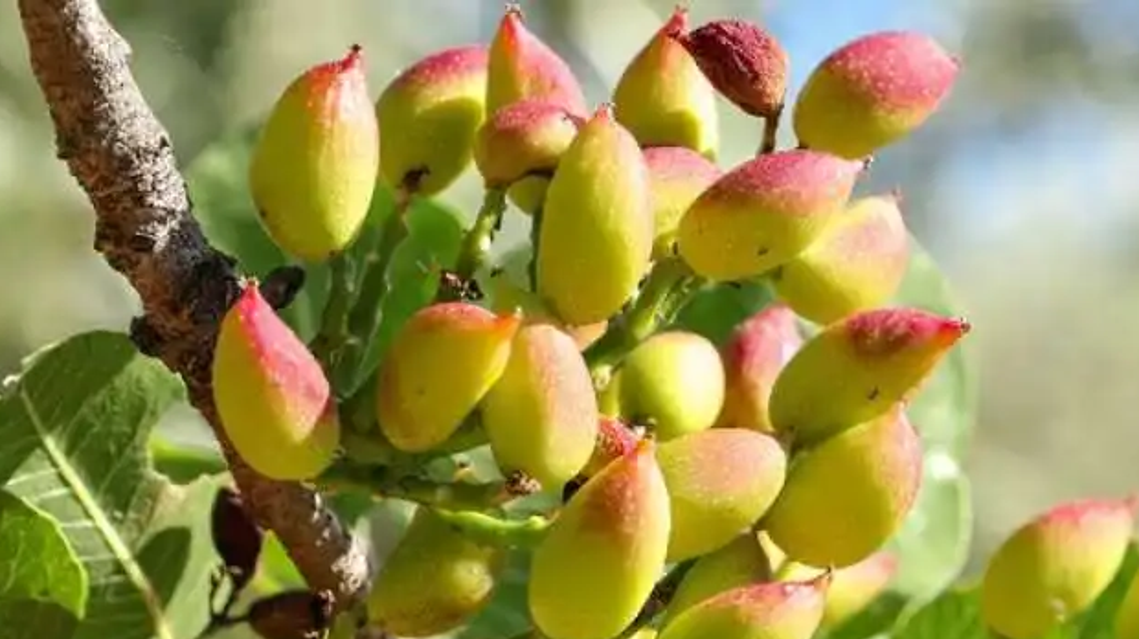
Q1. what is distance of the unripe pistachio seen at (596, 224) to the camera
A1. 28.5 cm

Q2. What's the extra depth of the surface at (35, 621) beyond the surface at (623, 570)?
A2. 5.8 cm

Q3. Estimate the real-world distance between the unripe pistachio seen at (596, 224) and the surface at (623, 570).
A3. 3.4 cm

Q4. Depth of the surface at (1018, 603) from the viewer?
A4. 35.0 cm

Q5. What's the distance from my viewpoint to the surface at (315, 533)?
A5. 31.5 cm

Q6. What's the distance between the surface at (315, 533) and the surface at (1018, 603)?
A6. 8.1 cm

